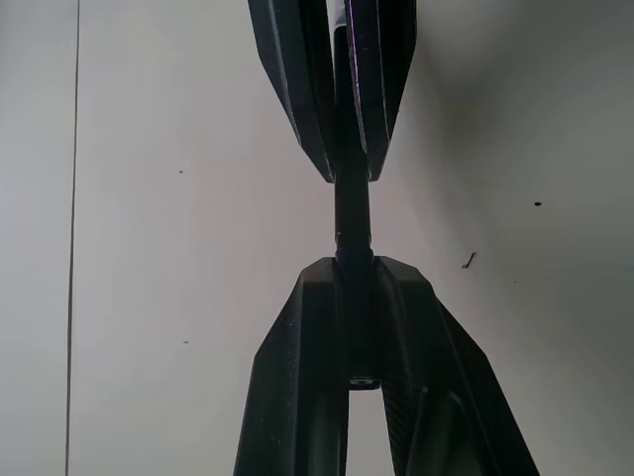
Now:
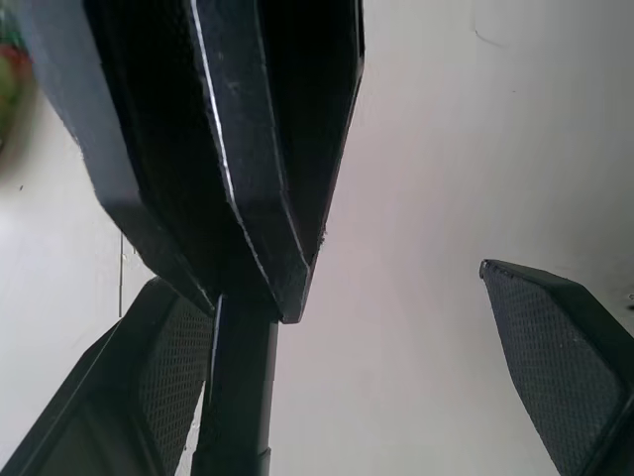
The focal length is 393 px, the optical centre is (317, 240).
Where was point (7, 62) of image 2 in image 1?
out of view
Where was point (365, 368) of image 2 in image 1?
hidden
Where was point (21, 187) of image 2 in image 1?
out of view
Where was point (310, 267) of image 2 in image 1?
on the gripper
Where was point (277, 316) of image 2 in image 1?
on the gripper
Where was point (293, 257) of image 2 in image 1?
on the gripper
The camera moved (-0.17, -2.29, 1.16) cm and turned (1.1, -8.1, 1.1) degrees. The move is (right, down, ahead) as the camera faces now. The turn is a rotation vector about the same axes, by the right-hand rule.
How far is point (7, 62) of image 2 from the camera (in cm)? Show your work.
Match in image 1: out of view, so can't triangulate
Depth by eye ~ 33.2 cm
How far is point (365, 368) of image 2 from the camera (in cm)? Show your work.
Match in image 1: hidden, so can't triangulate
Depth by eye ~ 12.4 cm
